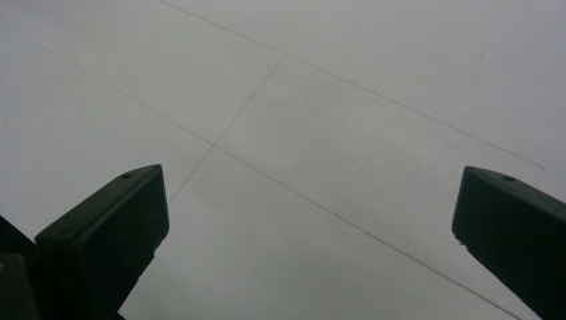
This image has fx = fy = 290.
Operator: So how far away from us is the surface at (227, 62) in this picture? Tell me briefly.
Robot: Roughly 22.8 centimetres.
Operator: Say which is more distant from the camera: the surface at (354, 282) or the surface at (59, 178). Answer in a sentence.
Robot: The surface at (59, 178), it's more distant.
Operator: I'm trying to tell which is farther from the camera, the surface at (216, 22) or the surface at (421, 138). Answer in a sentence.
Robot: The farther one is the surface at (216, 22).
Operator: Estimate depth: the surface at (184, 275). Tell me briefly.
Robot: Close to 16.5 centimetres.
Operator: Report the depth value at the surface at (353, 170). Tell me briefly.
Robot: Maybe 18.6 centimetres.
